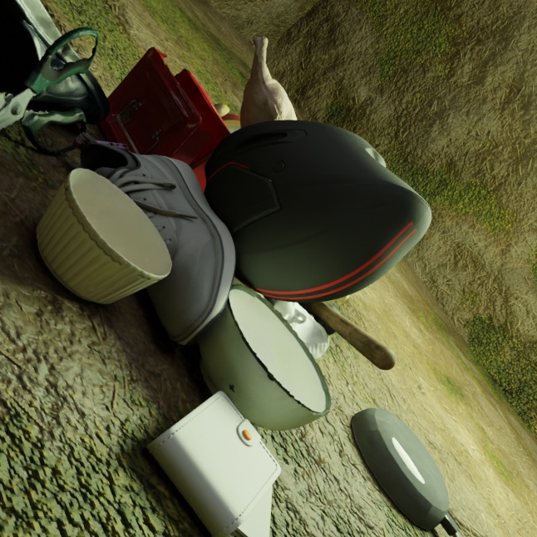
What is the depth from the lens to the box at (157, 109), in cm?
94.3
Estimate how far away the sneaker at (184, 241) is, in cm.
73.9
